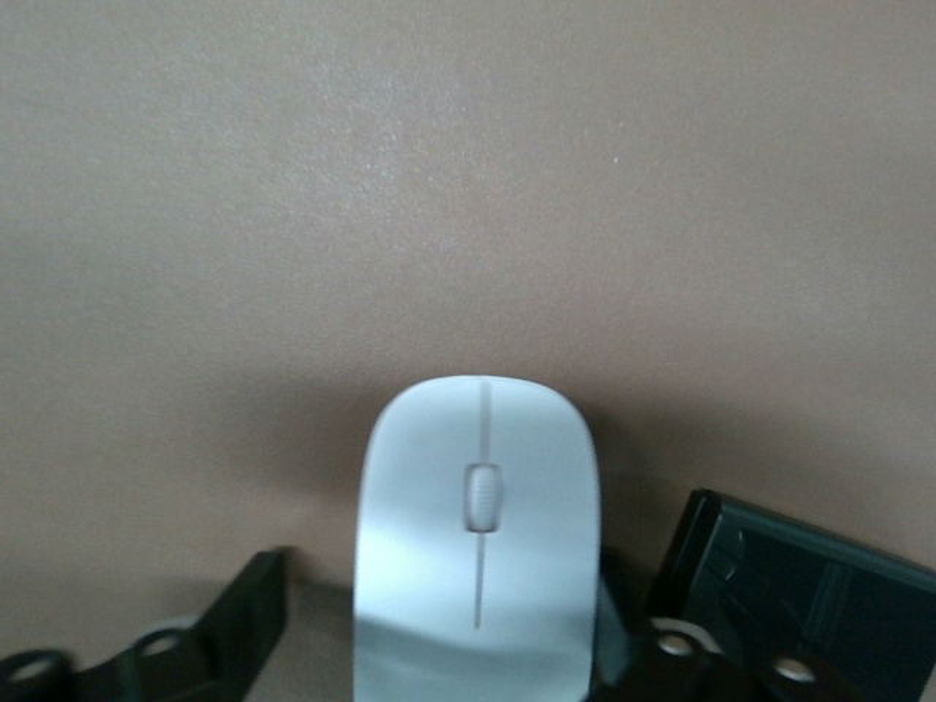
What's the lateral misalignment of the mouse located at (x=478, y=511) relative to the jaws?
1.2 cm right
